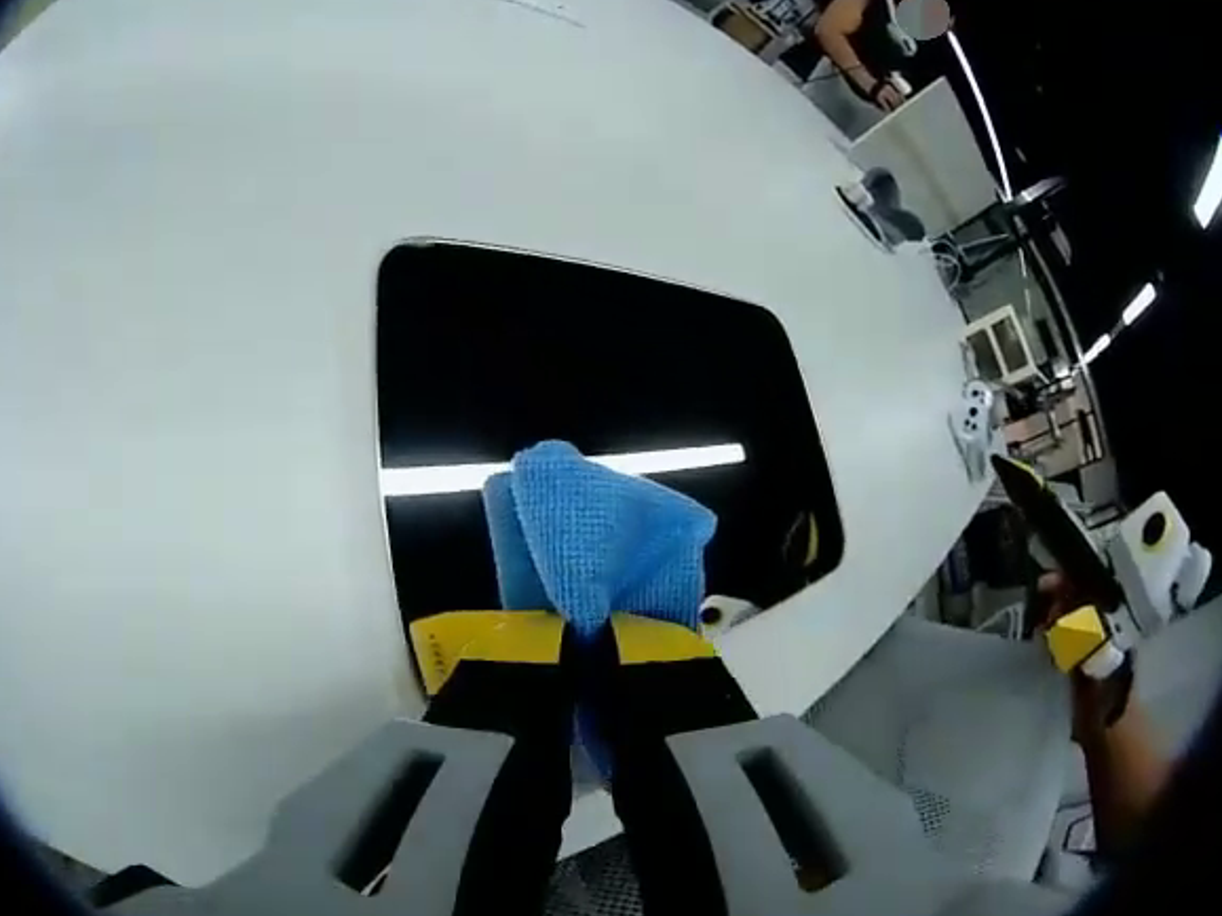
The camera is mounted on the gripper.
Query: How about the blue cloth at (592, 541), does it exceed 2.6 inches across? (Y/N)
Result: N
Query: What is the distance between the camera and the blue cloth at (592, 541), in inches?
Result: About 4.6 inches.
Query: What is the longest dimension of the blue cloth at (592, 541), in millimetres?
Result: Somewhere around 69 millimetres.
